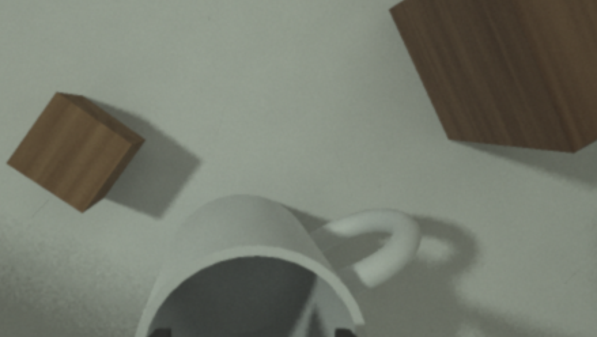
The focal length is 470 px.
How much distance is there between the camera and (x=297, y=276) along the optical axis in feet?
0.737

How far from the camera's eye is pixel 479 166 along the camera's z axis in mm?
238

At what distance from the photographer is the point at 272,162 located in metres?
0.221

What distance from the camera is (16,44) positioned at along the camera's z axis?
0.197m

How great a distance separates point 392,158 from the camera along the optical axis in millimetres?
230

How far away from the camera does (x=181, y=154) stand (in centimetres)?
21.3

